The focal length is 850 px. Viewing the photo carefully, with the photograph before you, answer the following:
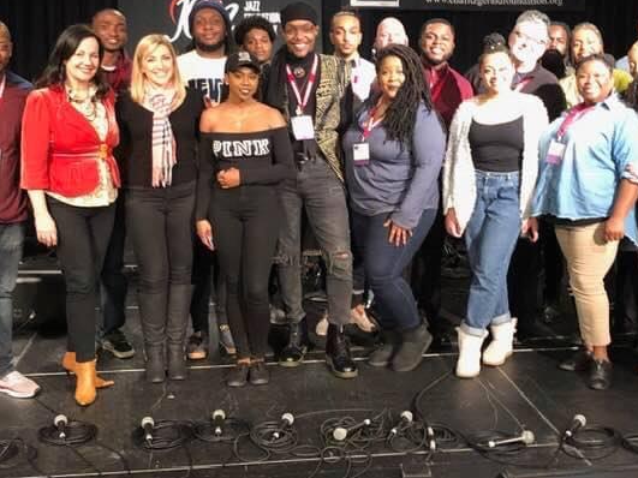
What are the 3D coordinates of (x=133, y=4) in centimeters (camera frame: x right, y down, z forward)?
(-145, -184, 652)

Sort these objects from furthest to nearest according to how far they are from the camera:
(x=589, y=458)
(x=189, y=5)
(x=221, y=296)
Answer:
(x=189, y=5), (x=221, y=296), (x=589, y=458)

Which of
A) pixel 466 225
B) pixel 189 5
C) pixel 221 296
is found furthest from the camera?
pixel 189 5

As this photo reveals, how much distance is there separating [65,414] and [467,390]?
1576 mm

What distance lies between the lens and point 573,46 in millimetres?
4120

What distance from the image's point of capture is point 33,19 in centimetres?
649

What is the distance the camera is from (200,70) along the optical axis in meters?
3.65

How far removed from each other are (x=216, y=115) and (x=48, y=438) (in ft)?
4.34

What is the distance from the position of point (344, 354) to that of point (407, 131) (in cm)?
99

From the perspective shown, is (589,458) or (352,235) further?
(352,235)

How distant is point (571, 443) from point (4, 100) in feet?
7.93

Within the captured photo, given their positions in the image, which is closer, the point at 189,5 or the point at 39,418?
the point at 39,418

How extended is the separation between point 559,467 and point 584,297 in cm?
80

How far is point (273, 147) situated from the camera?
3.31 m

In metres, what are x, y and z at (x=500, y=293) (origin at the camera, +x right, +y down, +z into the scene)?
(0.78, 0.23, 3.63)

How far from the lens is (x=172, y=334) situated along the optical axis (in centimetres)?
352

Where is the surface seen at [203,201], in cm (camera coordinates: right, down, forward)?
(-45, -15, 333)

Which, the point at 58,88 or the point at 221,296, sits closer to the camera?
the point at 58,88

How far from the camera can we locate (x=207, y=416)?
10.8 ft

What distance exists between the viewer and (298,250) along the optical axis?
364 centimetres

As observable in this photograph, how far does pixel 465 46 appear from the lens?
695cm

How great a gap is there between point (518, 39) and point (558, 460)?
192 cm

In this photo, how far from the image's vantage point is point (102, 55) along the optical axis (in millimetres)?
3453
